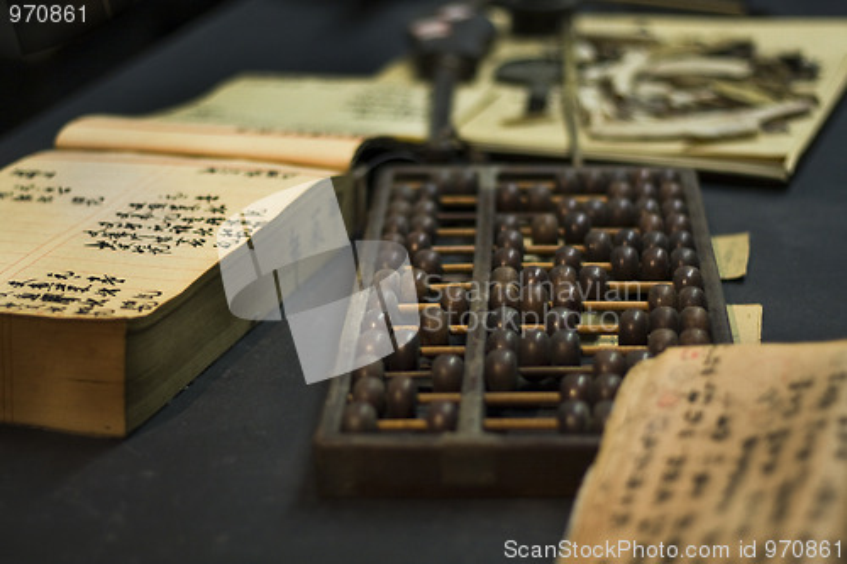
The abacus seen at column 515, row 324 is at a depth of 31.8 inches.
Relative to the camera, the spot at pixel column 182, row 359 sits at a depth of 31.4 inches.
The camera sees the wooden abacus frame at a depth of 27.8 inches.
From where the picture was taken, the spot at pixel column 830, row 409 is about 25.1 inches away.
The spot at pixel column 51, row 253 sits 32.8 inches from the camera.
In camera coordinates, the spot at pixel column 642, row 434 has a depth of 26.7 inches.
